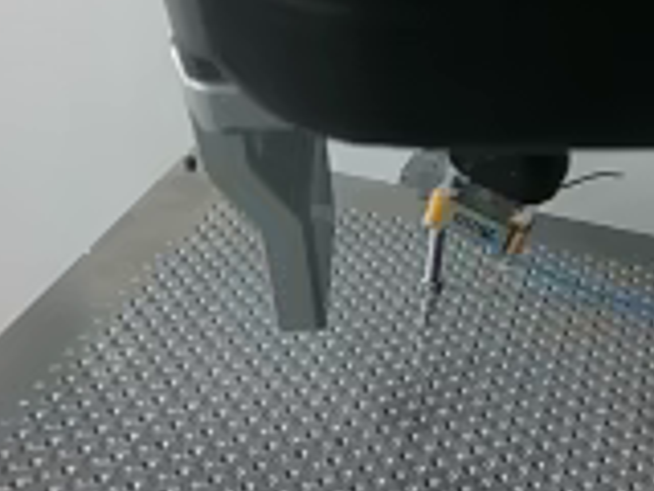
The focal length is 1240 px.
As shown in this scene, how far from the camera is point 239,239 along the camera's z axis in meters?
0.98

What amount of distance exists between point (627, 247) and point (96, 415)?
46.7 cm

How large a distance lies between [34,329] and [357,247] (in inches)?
10.19

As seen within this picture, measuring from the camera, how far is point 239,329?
86.3cm

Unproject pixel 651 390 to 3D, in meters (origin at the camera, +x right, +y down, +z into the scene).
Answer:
(0.222, 0.100, 0.834)

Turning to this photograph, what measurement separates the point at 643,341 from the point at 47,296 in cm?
42.4

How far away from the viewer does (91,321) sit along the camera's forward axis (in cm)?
86.1

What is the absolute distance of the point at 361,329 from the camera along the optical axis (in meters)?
0.87

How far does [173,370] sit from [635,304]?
35.5 centimetres

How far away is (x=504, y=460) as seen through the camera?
75.5 cm

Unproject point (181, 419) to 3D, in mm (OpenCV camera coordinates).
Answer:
(-88, 107, 773)

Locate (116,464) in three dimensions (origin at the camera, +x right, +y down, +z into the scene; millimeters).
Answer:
(-121, 126, 731)

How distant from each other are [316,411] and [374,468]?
6.4 centimetres

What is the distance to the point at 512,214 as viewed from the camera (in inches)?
29.82

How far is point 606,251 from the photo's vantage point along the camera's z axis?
3.291ft

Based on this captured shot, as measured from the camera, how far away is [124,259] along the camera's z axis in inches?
36.77

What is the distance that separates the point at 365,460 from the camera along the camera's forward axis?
0.75 m
